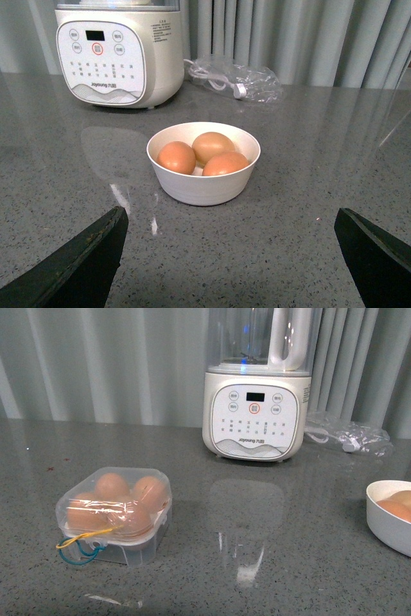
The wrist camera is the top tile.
Give me the side offset to the bowl at 203,182, measured from the fingertips. Round it.
Left 1 centimeter

Along the approach axis only, how far from the fingertips to the bowl at 203,182?
Options: 19 centimeters | 11 centimeters | 4 centimeters | 6 centimeters
11 centimeters

